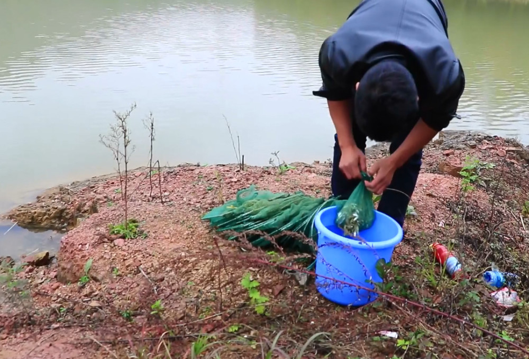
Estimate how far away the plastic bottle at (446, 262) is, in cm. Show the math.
Opposite edges: (432, 244), (460, 275)
True size ≈ 19.0 cm
Size in pixels = √((460 − 432)² + (275 − 244)²) = 42 px
Focal length ≈ 480 px
Depth = focal length × true size ÷ size in pixels = 480 × 19.0 ÷ 42 = 217.1 cm
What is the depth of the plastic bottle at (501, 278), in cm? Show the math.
Opposite edges: (482, 275), (517, 283)
True size ≈ 15.4 cm
Size in pixels = √((517 − 482)² + (283 − 275)²) = 36 px
Depth = focal length × true size ÷ size in pixels = 480 × 15.4 ÷ 36 = 205.3 cm
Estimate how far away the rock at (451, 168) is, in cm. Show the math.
Opposite edges: (438, 166), (461, 170)
True size ≈ 17.9 cm
Size in pixels = √((461 − 438)² + (170 − 166)²) = 23 px
Depth = focal length × true size ÷ size in pixels = 480 × 17.9 ÷ 23 = 373.6 cm
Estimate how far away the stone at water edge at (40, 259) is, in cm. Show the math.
Opposite edges: (23, 261), (53, 256)
True size ≈ 17.8 cm
Size in pixels = √((53 − 23)² + (261 − 256)²) = 30 px
Depth = focal length × true size ÷ size in pixels = 480 × 17.8 ÷ 30 = 284.8 cm
